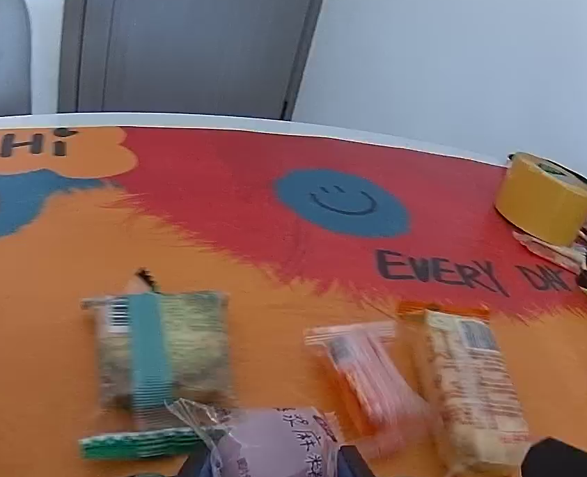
**Question:** which one closer to camera, the spot at pixel (514, 408) or the spot at pixel (83, 443)?
**Answer:** The spot at pixel (83, 443).

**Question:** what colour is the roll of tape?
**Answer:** The roll of tape is yellow.

**Question:** Distance to the spot at pixel (404, 10) exceeds distance to the worktop at (5, 356) by how much?
**Answer:** Approximately 1118 mm.

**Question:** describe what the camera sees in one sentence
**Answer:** Several wrapped snacks sit on a brightly painted table, with a roll of tape at the right side and one pale purple packet close to the camera at the bottom.

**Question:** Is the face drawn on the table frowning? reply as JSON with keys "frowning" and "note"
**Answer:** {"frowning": false, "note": "the drawn face is smiling"}

**Question:** Please tell me whether the purple snack at (277, 471) or the orange snack at (371, 387) is farther from the camera.
**Answer:** The orange snack.

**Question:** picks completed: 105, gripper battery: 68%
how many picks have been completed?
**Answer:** 105 picks

